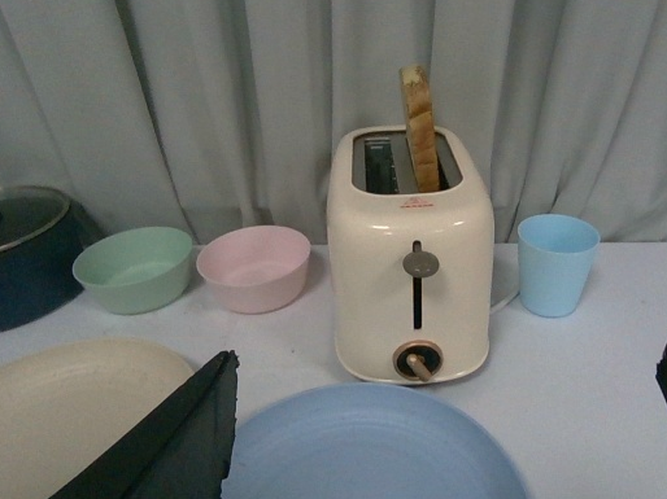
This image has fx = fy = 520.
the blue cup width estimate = 7 cm
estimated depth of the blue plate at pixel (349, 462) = 37 cm
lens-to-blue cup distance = 49 cm
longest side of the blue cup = 10 cm
